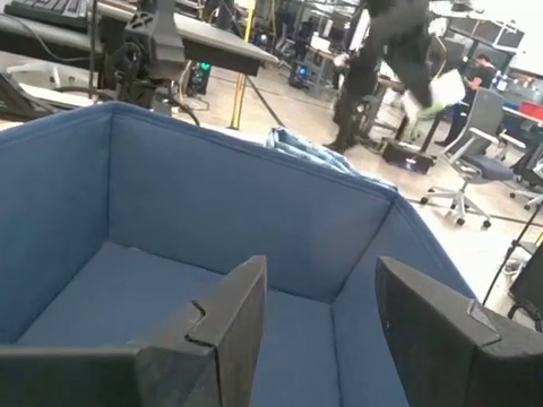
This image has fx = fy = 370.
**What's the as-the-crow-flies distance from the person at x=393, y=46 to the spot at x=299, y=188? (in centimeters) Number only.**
18.6

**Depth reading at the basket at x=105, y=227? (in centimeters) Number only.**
35.3

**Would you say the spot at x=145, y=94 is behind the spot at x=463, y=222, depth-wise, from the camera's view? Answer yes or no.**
No

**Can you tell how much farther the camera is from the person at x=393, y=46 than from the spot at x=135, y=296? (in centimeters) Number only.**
6.2

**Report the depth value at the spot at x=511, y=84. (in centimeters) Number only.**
441.0

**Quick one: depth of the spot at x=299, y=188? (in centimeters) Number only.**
33.0

